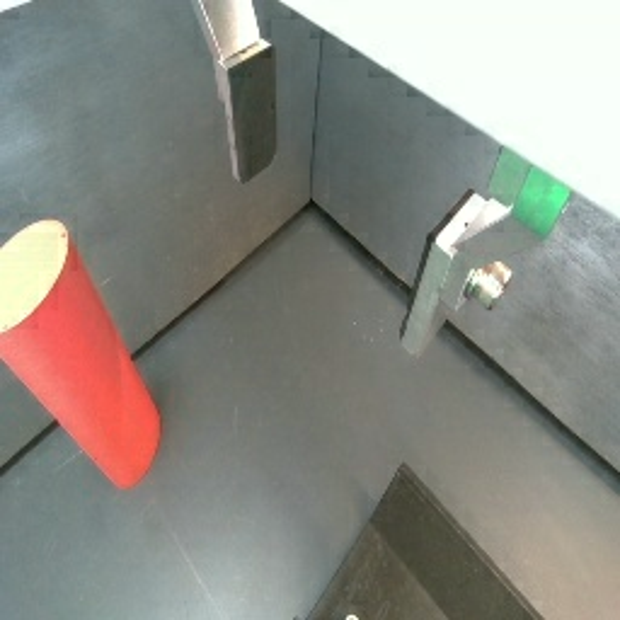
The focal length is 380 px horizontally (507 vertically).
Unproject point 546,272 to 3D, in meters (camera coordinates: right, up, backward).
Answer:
(0.193, 0.024, -0.298)

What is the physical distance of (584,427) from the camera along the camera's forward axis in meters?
0.285

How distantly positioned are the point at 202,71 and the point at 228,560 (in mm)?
306

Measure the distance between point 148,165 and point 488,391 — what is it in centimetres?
32.0

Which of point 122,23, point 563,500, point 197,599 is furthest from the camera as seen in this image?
point 122,23

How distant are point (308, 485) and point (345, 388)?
68mm

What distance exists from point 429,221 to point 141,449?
278 millimetres

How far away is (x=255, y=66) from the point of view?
117 millimetres

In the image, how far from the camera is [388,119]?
0.365 m

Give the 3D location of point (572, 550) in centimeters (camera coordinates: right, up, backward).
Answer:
(18.6, -12.3, -25.8)

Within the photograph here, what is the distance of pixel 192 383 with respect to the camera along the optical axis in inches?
12.53

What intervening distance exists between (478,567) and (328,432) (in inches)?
4.76

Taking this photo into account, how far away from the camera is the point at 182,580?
250mm

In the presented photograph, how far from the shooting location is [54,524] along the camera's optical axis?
26.6cm

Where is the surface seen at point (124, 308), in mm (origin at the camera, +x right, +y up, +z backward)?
(-149, 2, -317)

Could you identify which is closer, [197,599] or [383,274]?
[197,599]

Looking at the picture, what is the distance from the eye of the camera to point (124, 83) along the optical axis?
1.014ft

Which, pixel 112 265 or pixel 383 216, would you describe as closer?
pixel 112 265

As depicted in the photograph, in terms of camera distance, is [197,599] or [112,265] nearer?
[197,599]

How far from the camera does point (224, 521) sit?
0.877 ft

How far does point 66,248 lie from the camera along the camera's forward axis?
0.181 meters

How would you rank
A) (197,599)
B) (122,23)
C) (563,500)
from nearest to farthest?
(197,599), (563,500), (122,23)

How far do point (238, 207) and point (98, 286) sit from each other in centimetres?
13.5
